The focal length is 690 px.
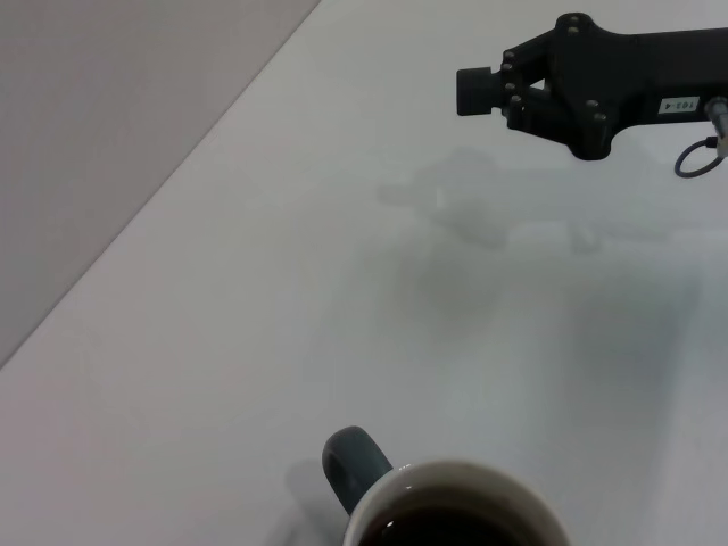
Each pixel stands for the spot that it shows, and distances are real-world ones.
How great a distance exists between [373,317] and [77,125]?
8.58 inches

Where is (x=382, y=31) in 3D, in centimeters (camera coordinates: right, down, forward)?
(2.4, -22.8, 64.7)

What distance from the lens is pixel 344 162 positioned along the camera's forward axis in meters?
0.541

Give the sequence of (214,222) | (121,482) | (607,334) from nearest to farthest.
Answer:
(121,482)
(607,334)
(214,222)

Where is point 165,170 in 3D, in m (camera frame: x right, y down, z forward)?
(-0.143, -0.080, 0.523)

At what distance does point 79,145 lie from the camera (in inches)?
17.05

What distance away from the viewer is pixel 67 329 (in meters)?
0.448

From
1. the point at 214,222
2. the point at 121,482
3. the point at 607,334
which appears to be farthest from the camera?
the point at 214,222

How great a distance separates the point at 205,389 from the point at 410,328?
0.132 meters

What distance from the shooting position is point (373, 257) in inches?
18.89

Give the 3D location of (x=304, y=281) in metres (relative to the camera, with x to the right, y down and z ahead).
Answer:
(-0.035, 0.004, 0.468)

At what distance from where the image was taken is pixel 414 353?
1.410 ft

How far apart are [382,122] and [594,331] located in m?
0.244

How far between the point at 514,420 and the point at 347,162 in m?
0.243

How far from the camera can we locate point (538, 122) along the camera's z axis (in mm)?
367

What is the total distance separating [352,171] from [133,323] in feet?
0.650

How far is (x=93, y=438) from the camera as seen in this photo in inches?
15.75

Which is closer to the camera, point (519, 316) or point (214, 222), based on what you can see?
point (519, 316)

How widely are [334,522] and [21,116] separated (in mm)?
279

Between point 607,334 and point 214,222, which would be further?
point 214,222

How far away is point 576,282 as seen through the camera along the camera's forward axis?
460 mm

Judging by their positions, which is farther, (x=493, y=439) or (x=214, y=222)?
(x=214, y=222)

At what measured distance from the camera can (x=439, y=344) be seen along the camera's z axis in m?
0.434
